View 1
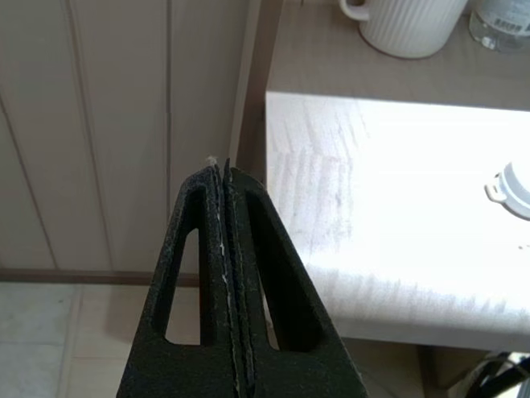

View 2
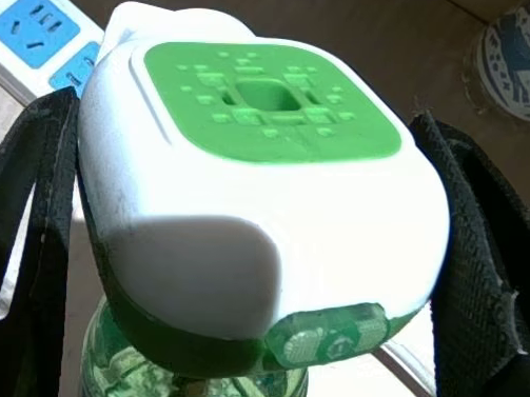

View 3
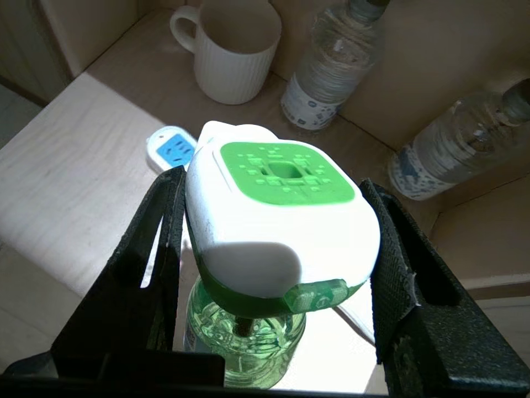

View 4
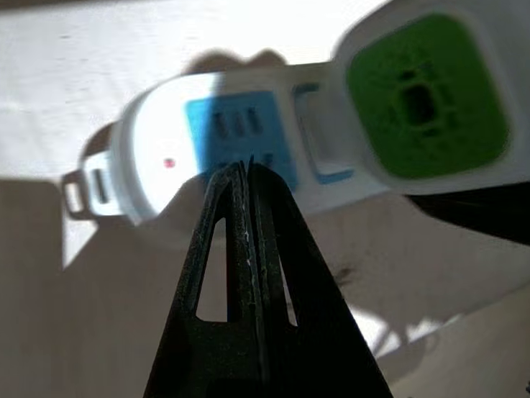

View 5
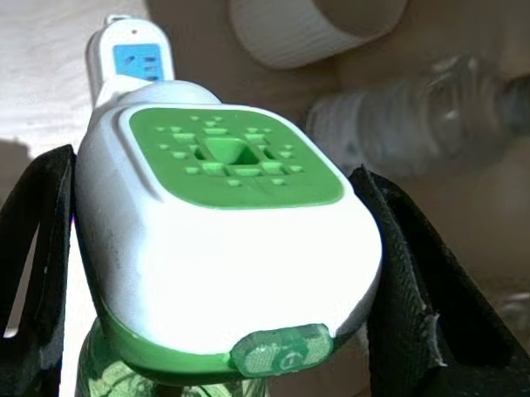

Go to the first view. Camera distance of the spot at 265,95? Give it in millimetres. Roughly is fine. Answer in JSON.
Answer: {"answer_mm": 507}
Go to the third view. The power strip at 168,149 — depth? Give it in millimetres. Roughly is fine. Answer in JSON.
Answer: {"answer_mm": 389}
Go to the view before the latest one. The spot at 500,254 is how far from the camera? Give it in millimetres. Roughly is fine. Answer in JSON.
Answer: {"answer_mm": 330}
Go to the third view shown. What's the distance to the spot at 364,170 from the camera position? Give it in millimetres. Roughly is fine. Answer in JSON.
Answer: {"answer_mm": 476}
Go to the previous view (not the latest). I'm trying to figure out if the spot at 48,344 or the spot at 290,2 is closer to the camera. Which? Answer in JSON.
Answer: {"answer": "spot at 48,344"}
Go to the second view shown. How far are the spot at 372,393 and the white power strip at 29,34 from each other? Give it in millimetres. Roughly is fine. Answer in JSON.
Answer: {"answer_mm": 259}
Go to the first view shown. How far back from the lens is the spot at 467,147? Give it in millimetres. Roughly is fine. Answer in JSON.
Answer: {"answer_mm": 506}
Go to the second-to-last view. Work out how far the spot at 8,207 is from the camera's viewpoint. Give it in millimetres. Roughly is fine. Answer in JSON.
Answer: {"answer_mm": 183}
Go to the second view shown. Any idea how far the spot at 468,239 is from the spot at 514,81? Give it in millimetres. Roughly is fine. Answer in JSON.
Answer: {"answer_mm": 327}
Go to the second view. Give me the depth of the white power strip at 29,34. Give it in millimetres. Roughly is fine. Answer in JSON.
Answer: {"answer_mm": 332}
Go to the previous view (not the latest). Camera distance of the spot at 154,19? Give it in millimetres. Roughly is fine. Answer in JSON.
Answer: {"answer_mm": 221}
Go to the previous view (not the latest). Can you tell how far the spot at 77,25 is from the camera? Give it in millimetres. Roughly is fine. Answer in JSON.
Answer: {"answer_mm": 202}
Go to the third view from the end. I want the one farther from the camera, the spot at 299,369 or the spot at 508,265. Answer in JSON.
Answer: {"answer": "spot at 299,369"}
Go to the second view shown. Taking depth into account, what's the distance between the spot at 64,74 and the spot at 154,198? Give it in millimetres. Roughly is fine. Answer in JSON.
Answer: {"answer_mm": 269}
